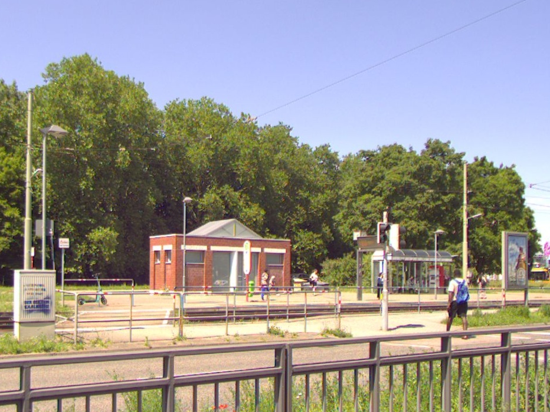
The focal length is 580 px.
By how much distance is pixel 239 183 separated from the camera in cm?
7919

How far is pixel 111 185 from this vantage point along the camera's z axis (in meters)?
54.5

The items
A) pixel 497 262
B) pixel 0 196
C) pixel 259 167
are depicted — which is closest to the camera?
pixel 497 262

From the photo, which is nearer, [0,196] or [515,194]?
[0,196]

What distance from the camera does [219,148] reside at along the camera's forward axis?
234 feet

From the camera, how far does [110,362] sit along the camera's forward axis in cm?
954

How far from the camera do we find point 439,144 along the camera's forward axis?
65917 mm

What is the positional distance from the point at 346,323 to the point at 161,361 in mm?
8702

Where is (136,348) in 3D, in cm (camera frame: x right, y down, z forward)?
(-277, 275, 1127)

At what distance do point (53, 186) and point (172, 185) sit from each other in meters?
17.4

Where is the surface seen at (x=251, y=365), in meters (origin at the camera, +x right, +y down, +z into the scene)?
(-0.37, 2.47, 9.28)

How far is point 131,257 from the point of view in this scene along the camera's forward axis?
193 ft

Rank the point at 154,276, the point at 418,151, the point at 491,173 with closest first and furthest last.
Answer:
the point at 154,276 → the point at 418,151 → the point at 491,173

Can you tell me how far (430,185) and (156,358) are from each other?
187 feet

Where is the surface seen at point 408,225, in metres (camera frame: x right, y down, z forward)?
(13.65, 2.09, 65.13)

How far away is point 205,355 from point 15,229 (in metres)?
42.1

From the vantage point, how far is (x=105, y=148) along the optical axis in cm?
5486

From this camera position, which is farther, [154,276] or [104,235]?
[104,235]

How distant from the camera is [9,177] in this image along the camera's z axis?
4881 centimetres

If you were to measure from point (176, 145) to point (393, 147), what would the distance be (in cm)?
2448

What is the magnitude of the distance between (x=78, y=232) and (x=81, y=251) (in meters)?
1.72

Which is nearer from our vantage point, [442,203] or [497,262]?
[497,262]

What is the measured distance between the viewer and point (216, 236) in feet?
112
